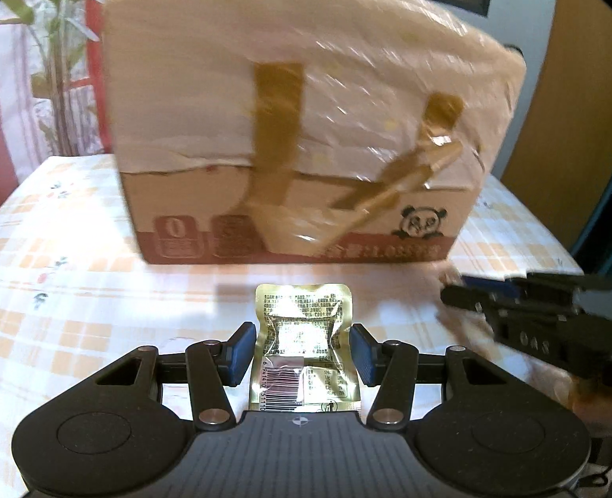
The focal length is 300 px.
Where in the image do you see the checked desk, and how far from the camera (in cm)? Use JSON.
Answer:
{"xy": [90, 307], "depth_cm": 18.7}

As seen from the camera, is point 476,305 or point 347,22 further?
point 476,305

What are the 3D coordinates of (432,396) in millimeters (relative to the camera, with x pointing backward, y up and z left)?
(-168, -99, -86)

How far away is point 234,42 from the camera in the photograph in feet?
0.419

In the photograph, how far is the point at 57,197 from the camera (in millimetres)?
287

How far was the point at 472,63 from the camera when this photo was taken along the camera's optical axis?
0.144 metres

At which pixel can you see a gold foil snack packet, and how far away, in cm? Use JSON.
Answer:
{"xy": [303, 347], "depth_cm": 14.4}

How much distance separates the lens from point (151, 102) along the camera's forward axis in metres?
0.142

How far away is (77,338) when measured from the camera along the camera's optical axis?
0.164 m

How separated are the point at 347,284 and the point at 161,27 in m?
0.228

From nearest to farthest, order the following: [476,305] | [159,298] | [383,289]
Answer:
[476,305] < [159,298] < [383,289]

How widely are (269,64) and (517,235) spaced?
388 mm

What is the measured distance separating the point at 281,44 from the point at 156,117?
8.4 cm

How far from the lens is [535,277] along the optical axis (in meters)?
0.188

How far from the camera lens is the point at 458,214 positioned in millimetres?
237

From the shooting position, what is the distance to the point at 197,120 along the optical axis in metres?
0.156

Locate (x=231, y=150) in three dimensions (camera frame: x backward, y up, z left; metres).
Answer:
(-0.173, 0.061, 0.046)

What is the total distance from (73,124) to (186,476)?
2.333ft

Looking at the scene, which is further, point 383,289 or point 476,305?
point 383,289
